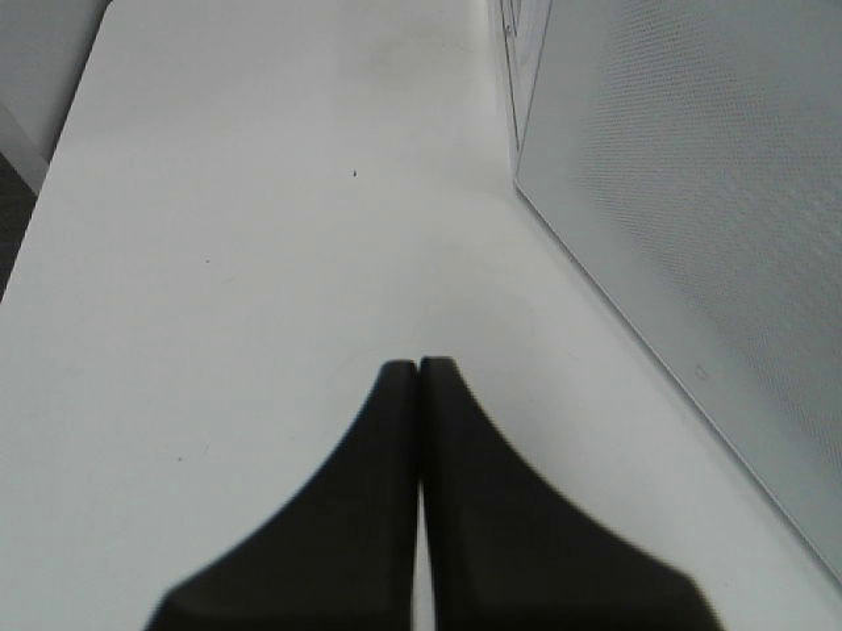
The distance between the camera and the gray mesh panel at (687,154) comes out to 12 inches.
